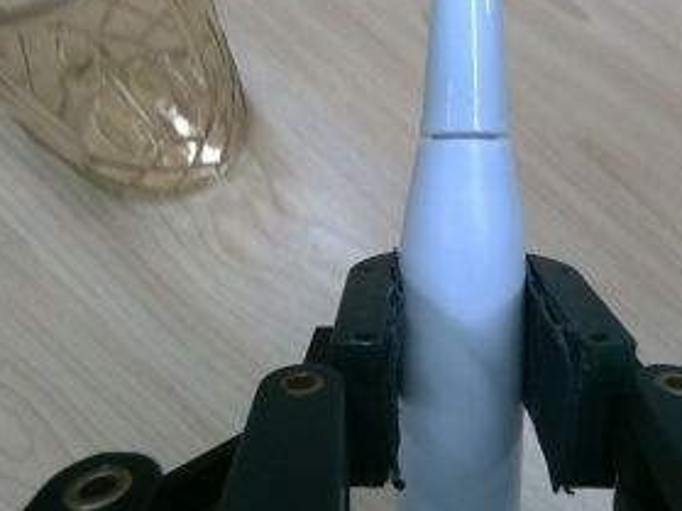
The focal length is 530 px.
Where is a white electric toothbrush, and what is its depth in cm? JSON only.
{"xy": [463, 257], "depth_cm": 8.7}
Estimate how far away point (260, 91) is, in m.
0.221
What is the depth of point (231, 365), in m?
0.189
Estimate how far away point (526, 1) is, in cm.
24.2
